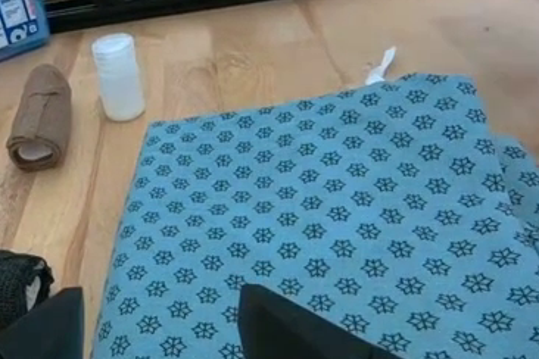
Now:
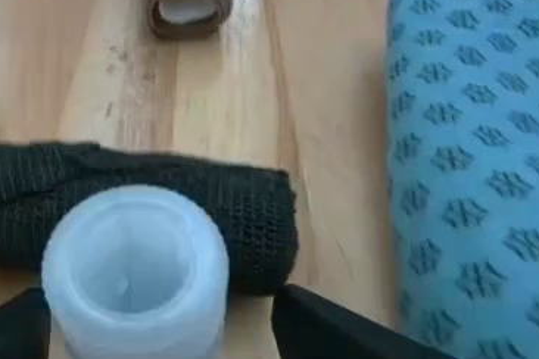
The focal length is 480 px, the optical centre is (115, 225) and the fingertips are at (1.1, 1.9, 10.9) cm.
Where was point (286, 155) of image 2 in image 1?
[77, 239]
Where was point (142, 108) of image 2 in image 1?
[3, 217]
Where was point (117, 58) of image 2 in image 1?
out of view
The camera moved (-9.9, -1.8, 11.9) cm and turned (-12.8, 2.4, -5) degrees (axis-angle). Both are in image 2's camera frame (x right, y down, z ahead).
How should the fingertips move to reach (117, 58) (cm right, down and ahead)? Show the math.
Same point in image 1: out of view, so can't triangulate
Depth by eye ~ 17.9 cm
Right of the camera = (x - centre x) * depth / focal length = (117 - 115) * 17.9 / 480 = 0.1 cm
Down from the camera = (y - centre y) * depth / focal length = (58 - 225) * 17.9 / 480 = -6.2 cm
From the fingertips = (right, down, depth) - fingertips = (0.1, -6.2, 17.9) - (1.1, 1.9, 10.9) = (-1.0, -8.1, 7.0) cm
Between the fingers? no
